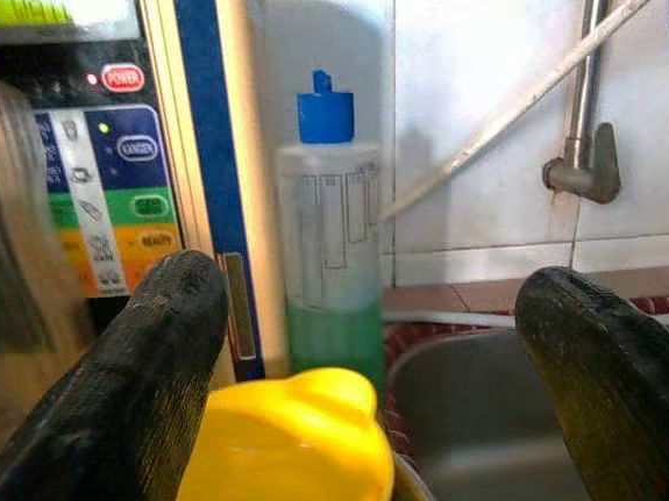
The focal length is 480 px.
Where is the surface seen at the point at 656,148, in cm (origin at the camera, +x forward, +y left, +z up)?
(46.5, -32.2, 10.2)

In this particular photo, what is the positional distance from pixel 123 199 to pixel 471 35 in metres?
0.327

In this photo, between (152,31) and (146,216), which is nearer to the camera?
(152,31)

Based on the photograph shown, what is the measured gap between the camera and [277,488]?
230 millimetres

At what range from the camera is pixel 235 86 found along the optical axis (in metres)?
0.231

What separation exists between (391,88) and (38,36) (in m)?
0.281

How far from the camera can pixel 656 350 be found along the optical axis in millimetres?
68

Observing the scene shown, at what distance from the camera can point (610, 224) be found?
0.490m

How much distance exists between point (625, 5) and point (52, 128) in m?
0.359

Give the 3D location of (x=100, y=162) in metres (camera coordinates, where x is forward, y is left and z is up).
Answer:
(0.237, 0.116, 0.044)

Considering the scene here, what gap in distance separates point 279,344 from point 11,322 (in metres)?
0.143

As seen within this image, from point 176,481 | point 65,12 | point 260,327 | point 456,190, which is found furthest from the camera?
point 456,190

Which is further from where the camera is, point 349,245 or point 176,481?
point 349,245

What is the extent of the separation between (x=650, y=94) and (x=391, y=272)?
0.300 metres

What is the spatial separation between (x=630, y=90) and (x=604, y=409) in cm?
47.2

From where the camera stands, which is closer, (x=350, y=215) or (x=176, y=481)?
(x=176, y=481)

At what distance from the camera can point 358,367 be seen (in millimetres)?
292

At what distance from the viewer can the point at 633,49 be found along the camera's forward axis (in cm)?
42.7

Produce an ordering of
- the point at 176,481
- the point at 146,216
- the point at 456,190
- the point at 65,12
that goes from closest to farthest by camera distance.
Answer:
the point at 176,481 → the point at 65,12 → the point at 146,216 → the point at 456,190

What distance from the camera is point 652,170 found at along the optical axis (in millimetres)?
473

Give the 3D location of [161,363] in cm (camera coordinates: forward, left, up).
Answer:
(6.8, 2.5, -1.6)

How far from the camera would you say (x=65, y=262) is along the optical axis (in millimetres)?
253

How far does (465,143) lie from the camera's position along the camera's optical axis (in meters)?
0.443
